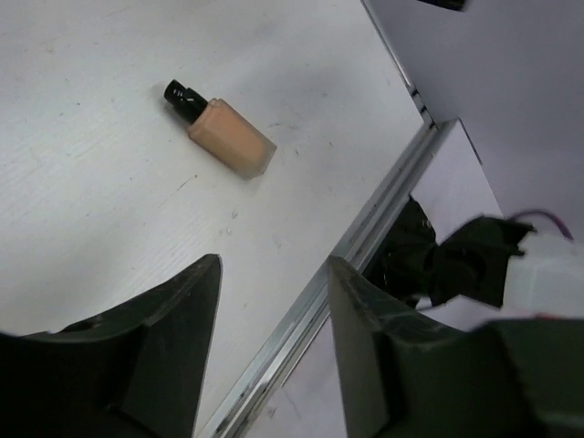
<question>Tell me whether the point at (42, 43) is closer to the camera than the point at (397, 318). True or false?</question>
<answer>false</answer>
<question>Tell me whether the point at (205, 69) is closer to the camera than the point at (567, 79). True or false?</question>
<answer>true</answer>
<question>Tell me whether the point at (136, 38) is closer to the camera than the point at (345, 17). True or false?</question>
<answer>true</answer>
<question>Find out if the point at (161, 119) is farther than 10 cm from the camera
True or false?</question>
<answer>true</answer>
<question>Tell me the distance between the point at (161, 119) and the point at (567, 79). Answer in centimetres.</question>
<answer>approx. 49.5 cm</answer>
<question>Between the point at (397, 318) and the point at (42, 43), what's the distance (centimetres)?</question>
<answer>approx. 28.9 cm</answer>
